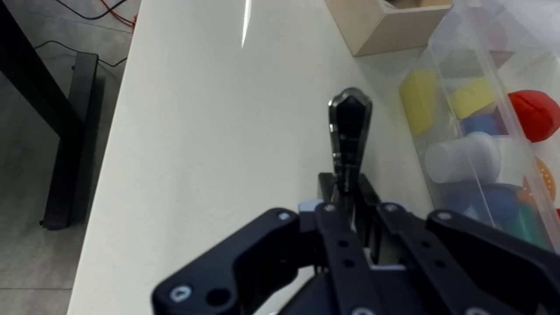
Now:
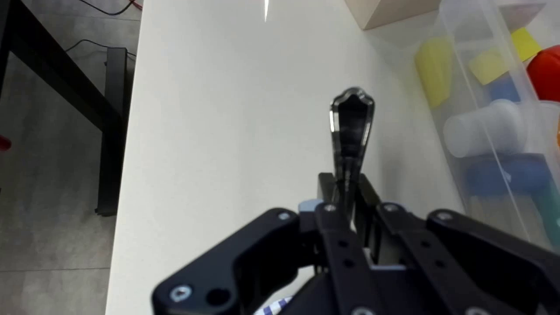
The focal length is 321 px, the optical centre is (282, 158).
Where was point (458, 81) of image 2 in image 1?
[442, 110]
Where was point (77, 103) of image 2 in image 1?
[38, 104]
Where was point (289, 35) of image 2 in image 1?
[284, 52]
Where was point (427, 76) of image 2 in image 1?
[411, 105]
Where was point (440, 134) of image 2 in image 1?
[421, 160]
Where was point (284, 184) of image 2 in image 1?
[272, 196]
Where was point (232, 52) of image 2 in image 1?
[228, 61]
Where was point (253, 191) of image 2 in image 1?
[240, 201]
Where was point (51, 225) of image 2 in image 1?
out of view
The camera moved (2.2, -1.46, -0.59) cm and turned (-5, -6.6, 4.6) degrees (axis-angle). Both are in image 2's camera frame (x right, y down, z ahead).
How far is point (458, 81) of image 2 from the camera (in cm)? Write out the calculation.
Match in image 1: (442, 110)
Lens distortion: small
Without the rotation = (442, 110) rotated by (5, 6.6, -4.6) degrees = (489, 61)
Parallax in x = 489 - 458 = 31 px
Pixels from centre = 489 - 282 = 207 px
Depth = (focal length × move right - pixels from centre × move ahead) / parallax = (321 × 2.2 - 207 × (-0.59)) / 31 = (706.2 - (-122.13)) / 31 = 828.33 / 31 = 26.7 cm
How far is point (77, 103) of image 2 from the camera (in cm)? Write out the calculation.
Match in image 1: (38, 104)
Lens distortion: small
Without the rotation = (38, 104) rotated by (5, 6.6, -4.6) degrees = (84, 97)
Parallax in x = 84 - 77 = 7 px, too small to triangulate
Depth ≈ 82.3 cm
